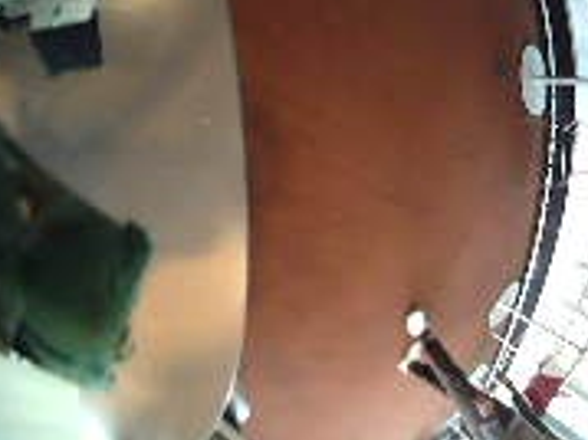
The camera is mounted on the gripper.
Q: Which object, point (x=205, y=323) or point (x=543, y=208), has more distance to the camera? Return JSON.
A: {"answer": "point (x=543, y=208)"}
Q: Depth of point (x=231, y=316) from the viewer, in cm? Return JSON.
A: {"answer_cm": 17.0}
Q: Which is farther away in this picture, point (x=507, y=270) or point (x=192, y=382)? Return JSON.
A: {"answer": "point (x=507, y=270)"}
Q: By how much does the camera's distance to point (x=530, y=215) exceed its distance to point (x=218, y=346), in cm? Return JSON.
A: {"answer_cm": 135.2}
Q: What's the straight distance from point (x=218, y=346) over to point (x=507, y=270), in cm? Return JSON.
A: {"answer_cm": 241.8}
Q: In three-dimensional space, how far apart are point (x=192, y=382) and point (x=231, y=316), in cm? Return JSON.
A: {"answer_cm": 7.8}
